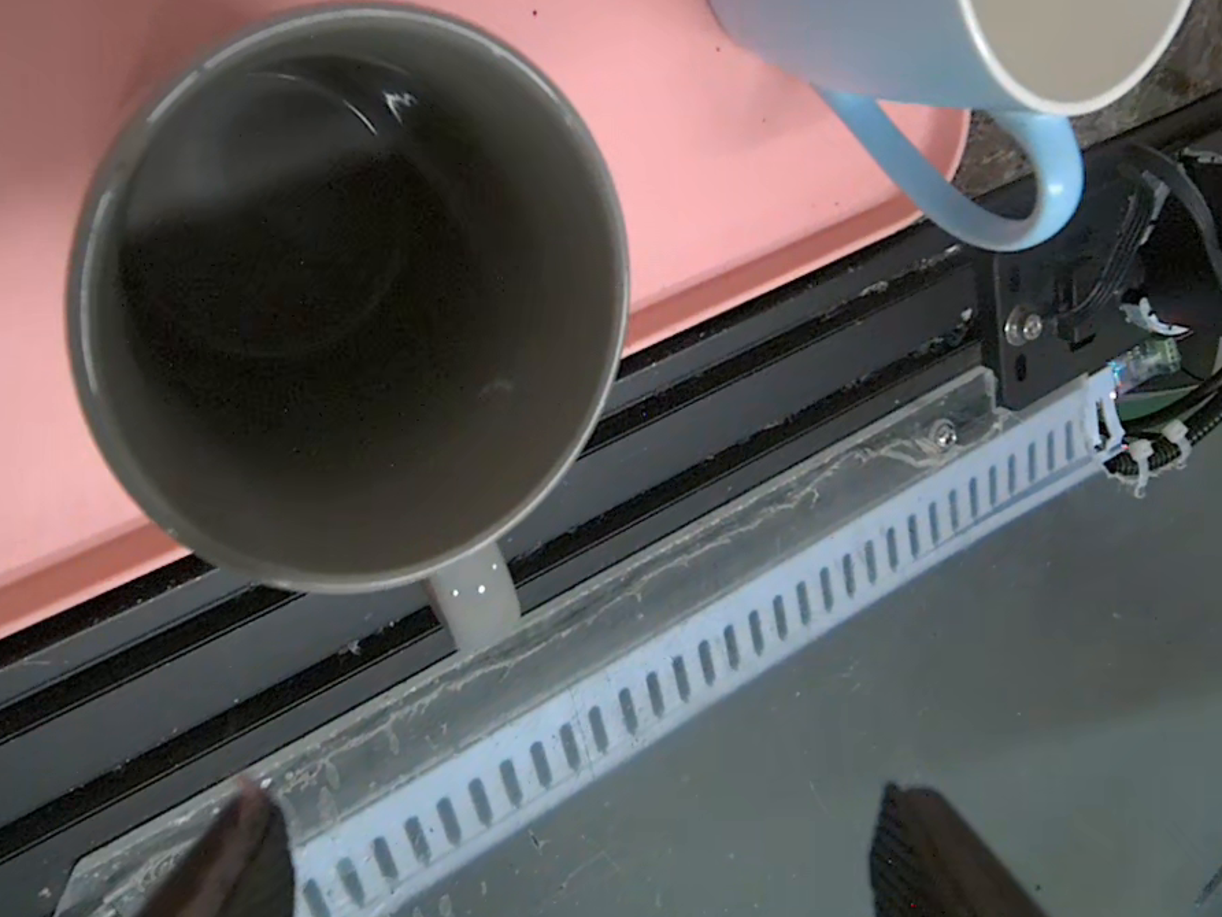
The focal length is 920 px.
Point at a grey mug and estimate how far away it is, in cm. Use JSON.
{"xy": [348, 266], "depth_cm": 23.7}
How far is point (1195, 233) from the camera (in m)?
0.343
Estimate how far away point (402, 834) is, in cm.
28.7
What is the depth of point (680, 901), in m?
0.347
